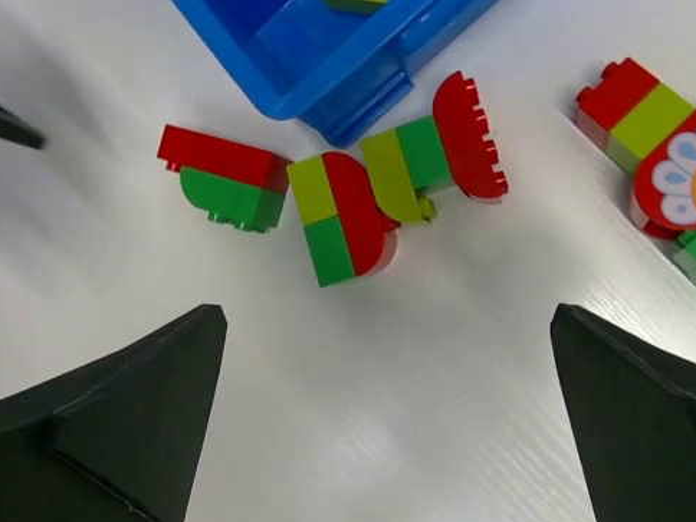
If the goal is to get the yellow-green brick at x=663, y=108 nearer the photo's vertical midline, should I tap its left or right side?
right
Looking through the camera, which side of the green brick at x=420, y=140 does the yellow-green brick at x=663, y=108 sit on, right or left?
right
